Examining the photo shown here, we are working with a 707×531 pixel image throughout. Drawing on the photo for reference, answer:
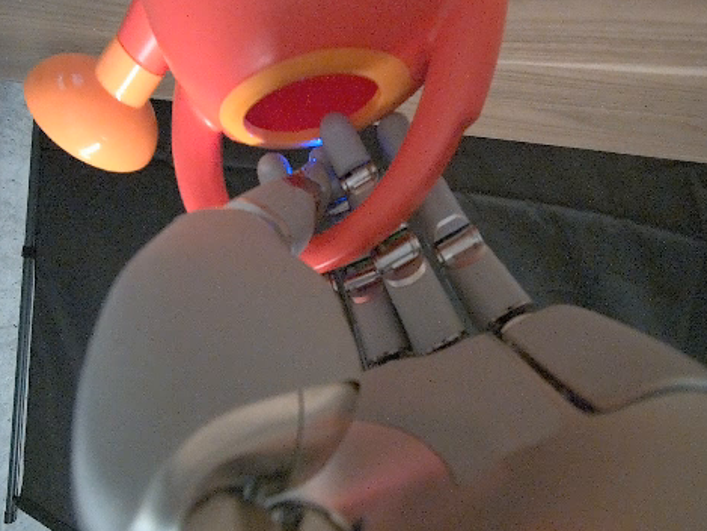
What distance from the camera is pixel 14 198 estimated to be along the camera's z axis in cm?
73.3

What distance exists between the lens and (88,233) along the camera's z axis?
69.0cm

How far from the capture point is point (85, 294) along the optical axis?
694 mm

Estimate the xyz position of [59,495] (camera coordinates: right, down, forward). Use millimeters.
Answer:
(-665, 479, 732)

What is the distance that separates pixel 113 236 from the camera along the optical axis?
668mm

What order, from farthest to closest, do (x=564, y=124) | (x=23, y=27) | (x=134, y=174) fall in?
(x=134, y=174) > (x=23, y=27) > (x=564, y=124)

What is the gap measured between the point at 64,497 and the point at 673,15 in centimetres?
117.5

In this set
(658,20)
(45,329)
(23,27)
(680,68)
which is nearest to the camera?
(658,20)

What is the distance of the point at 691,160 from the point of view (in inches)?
16.41

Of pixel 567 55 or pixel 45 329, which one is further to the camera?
pixel 45 329

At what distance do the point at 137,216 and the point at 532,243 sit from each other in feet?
2.27

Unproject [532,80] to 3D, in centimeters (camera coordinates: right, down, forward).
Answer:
(17.0, -16.0, 32.6)

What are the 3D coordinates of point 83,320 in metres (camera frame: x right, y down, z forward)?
(-0.574, 0.108, 0.696)

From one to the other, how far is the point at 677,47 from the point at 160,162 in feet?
2.34

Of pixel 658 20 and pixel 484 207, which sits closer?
pixel 658 20

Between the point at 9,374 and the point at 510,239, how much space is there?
3.694ft

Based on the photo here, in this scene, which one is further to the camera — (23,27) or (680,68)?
(23,27)

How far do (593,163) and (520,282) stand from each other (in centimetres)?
16.7

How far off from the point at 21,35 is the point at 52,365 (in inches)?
23.75

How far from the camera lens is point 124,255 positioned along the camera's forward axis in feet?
2.16

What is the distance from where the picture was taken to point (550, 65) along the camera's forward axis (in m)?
0.30

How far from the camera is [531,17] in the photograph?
0.25 m

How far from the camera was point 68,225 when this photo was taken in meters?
0.71
